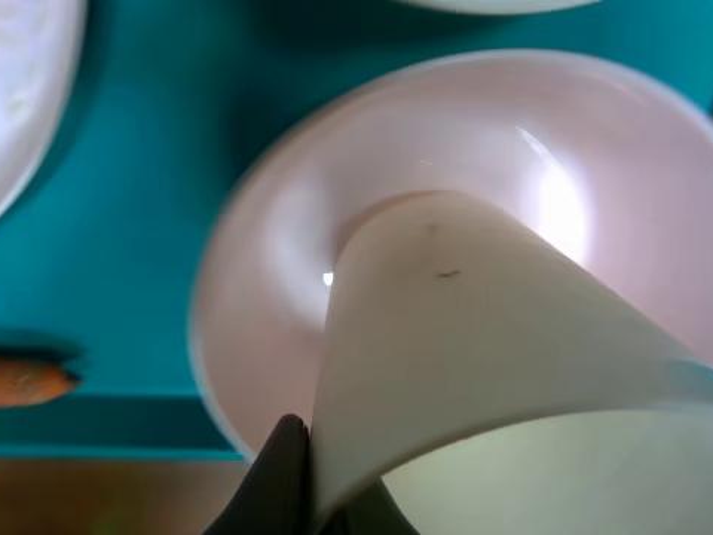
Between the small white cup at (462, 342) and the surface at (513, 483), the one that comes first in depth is the small white cup at (462, 342).
